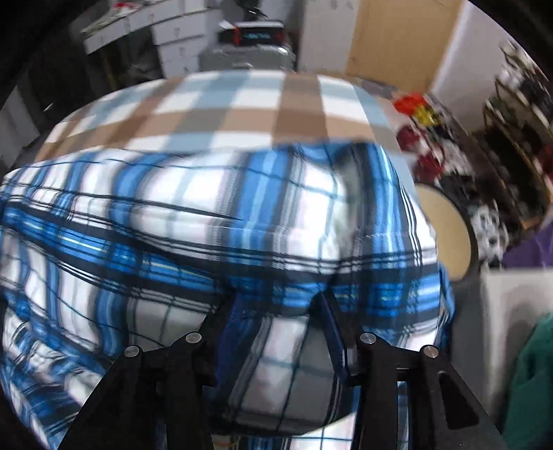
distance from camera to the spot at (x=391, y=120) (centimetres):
103
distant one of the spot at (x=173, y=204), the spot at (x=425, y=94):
spot at (x=425, y=94)
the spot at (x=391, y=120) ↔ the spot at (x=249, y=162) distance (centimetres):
126
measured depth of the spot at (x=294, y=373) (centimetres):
10
